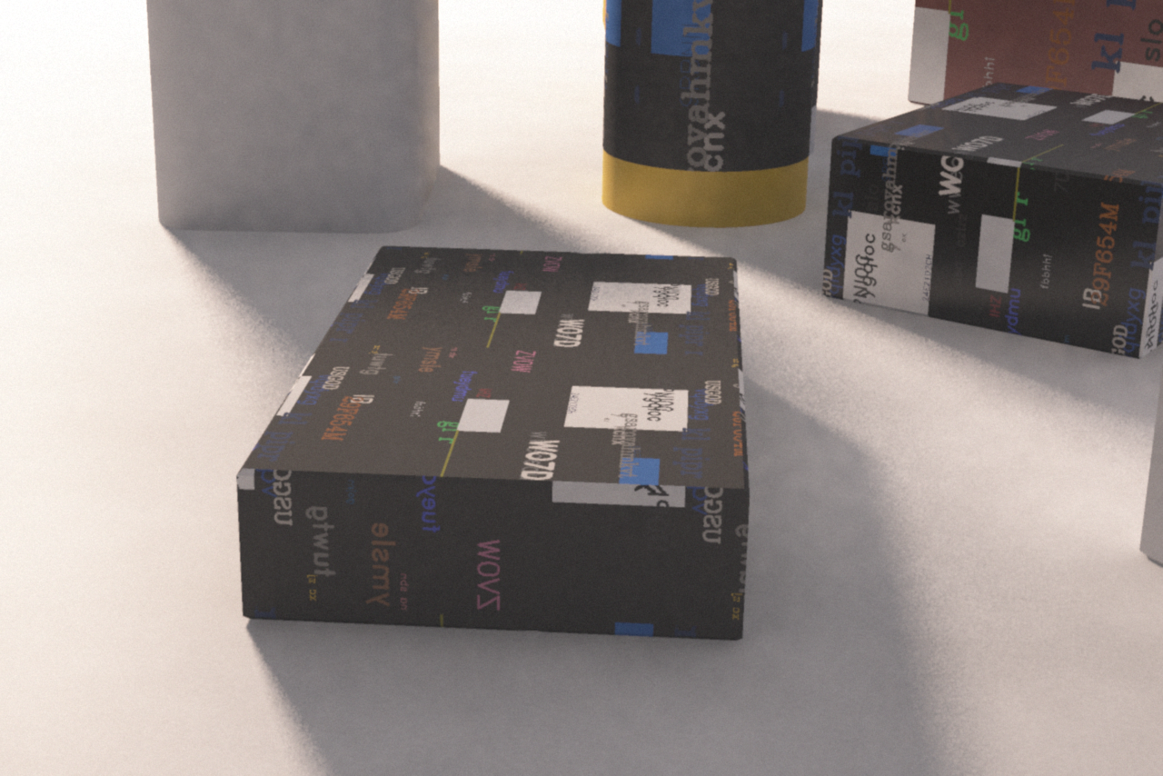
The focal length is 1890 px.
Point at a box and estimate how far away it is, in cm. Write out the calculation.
Location: (511, 451)
Edge pixels: (265, 429), (746, 449)
Span in pixels = √((746 − 265)² + (449 − 429)²) = 481 px
Physical span ≈ 7.1 cm
Distance = focal length × physical span ÷ span in pixels = 1890 × 7.1 ÷ 481 = 27.9 cm
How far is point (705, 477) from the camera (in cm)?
26.7
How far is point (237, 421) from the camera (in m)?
0.352
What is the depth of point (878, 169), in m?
0.420
